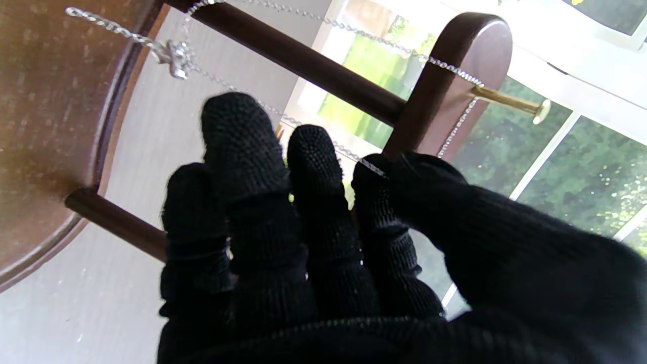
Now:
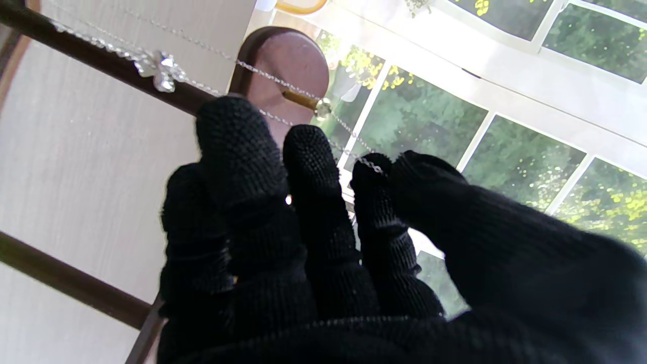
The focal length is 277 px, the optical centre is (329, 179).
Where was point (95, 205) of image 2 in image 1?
hidden
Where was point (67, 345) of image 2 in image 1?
[144, 318]
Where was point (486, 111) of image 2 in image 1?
[570, 111]
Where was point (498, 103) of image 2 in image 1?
[584, 103]
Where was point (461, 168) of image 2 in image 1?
[534, 171]
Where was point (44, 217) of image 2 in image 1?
[147, 199]
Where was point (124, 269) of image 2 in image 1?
hidden
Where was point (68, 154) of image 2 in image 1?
[174, 138]
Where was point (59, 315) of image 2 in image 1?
[143, 291]
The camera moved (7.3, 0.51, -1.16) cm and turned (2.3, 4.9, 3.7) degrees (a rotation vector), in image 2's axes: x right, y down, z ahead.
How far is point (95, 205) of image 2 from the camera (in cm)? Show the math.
Same point in image 1: hidden, so can't triangulate
Depth by eye ≈ 29.6 cm
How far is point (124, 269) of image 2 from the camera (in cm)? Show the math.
Same point in image 1: hidden, so can't triangulate
Depth by eye ≈ 39.7 cm
